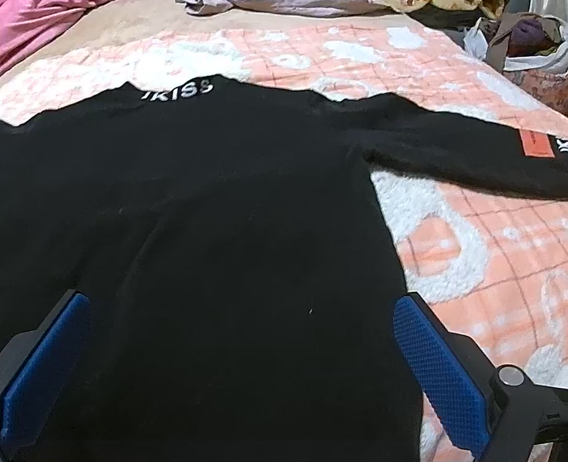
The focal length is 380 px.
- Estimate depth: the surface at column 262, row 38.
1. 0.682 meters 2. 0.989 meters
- 1
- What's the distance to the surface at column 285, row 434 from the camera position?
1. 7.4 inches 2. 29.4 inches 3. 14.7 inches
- 1
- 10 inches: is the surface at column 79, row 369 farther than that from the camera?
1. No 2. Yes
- 1
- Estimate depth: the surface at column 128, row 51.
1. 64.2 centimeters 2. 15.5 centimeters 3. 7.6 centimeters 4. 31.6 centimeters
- 1
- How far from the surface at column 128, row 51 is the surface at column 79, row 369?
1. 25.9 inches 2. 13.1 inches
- 1
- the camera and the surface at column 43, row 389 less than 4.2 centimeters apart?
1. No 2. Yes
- 1
